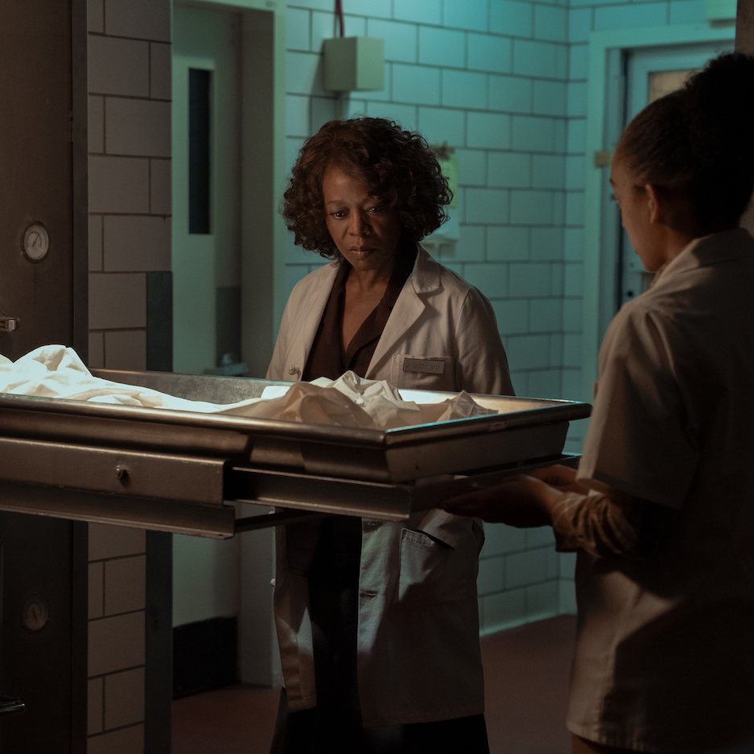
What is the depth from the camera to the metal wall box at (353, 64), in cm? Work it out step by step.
Edge pixels: (323, 63), (384, 63)
True span across the view ≈ 22.1 cm
Span in pixels = 384 - 323 = 61 px
Focal length ≈ 1200 px
Depth = focal length · true span / span in pixels = 1200 · 22.1 / 61 = 434.8 cm
